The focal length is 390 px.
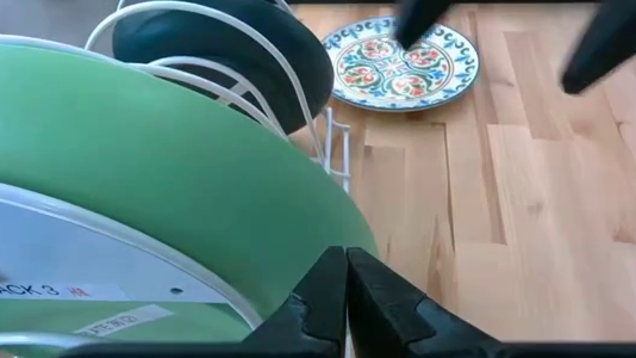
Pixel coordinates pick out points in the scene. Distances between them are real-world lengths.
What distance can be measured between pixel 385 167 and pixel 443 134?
0.263 ft

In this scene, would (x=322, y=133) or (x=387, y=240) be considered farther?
(x=322, y=133)

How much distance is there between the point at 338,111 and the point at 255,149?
1.142 ft

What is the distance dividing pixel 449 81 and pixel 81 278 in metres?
0.439

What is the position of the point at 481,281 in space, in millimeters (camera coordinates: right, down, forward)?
(133, 83, 311)

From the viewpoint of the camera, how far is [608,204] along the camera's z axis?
0.349 m

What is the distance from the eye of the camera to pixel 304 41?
0.988ft

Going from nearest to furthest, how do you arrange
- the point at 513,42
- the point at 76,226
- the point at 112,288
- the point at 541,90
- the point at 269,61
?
the point at 76,226
the point at 112,288
the point at 269,61
the point at 541,90
the point at 513,42

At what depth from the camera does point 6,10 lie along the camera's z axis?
2.626m

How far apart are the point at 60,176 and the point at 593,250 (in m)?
0.377

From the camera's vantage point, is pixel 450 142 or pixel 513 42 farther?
pixel 513 42

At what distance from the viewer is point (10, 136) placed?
0.303 feet

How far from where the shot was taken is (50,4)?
2648 mm

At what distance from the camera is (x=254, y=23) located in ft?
0.916

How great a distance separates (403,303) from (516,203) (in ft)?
1.088

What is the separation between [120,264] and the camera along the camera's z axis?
111mm

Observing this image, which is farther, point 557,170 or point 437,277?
point 557,170

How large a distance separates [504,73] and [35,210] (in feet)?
1.662

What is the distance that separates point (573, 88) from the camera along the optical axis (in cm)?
9.9

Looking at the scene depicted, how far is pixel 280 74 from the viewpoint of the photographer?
0.300 m

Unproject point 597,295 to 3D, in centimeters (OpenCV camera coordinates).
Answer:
(21.7, 9.0, 29.7)

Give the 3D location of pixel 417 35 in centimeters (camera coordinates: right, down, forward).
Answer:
(3.6, -5.1, 14.1)

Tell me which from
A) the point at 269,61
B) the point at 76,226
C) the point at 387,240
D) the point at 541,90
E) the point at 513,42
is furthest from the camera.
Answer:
the point at 513,42
